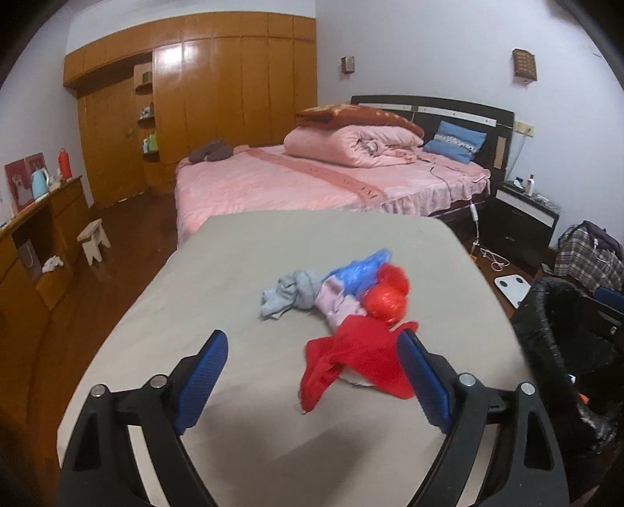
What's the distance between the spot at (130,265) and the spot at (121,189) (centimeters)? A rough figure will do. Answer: 222 cm
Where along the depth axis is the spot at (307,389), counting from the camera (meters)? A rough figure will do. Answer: 0.18 m
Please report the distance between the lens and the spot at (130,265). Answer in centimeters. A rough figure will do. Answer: 131 cm
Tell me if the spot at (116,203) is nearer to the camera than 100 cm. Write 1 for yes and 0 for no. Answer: 0
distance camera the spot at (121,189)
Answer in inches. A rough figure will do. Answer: 99 in
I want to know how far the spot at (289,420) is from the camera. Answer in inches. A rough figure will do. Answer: 7 in
